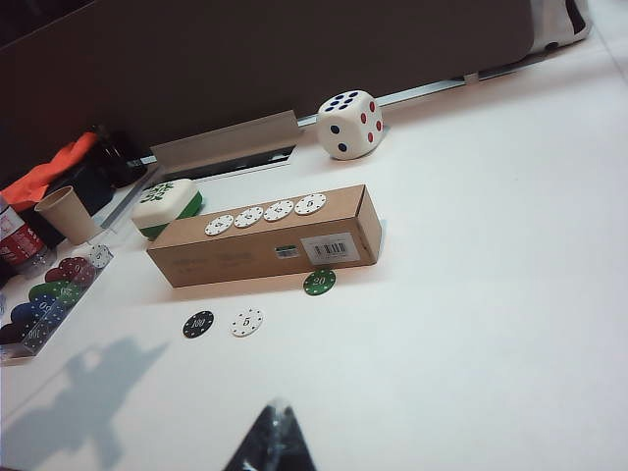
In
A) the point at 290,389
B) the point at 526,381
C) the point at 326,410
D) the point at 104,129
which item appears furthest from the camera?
the point at 104,129

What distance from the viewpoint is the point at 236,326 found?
0.497 metres

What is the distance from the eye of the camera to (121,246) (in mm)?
780

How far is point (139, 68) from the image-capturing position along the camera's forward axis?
90.3 cm

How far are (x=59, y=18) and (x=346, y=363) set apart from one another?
0.900 metres

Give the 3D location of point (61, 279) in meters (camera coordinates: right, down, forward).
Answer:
(-0.395, 0.069, 0.685)

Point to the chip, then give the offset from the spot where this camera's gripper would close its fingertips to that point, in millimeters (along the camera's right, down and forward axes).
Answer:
(319, 283), offset (9, 18, 408)

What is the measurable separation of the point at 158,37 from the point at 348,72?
1.212ft

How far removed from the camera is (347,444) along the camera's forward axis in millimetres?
344

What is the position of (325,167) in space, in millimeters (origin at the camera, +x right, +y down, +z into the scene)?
(9, -109, 729)

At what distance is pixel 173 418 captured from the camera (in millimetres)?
429

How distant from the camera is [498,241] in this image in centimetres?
45.3

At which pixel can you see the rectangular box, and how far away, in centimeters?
[265, 245], 52.0 centimeters

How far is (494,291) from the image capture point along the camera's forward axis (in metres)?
0.406

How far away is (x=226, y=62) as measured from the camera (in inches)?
33.47

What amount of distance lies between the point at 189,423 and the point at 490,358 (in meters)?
0.274

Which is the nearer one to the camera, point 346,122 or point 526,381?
point 526,381

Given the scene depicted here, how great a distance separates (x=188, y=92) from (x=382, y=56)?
0.403 metres

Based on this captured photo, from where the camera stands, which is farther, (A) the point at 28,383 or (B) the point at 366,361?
(A) the point at 28,383
